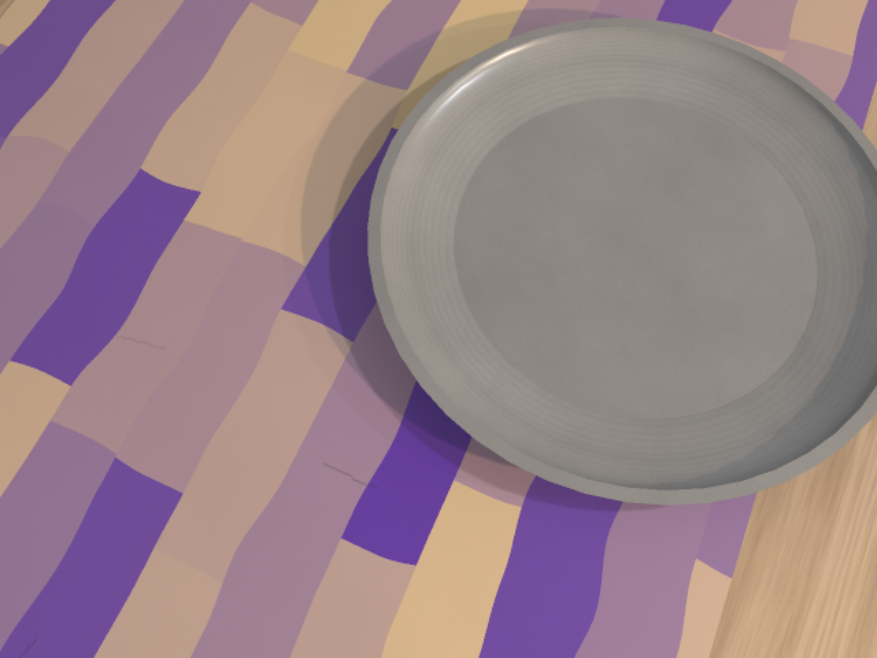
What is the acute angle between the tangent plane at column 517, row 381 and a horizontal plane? roughly 14°
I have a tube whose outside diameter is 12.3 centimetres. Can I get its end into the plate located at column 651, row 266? yes
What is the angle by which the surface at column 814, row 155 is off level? roughly 18°
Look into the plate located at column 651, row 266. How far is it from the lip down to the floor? roughly 1.0 centimetres
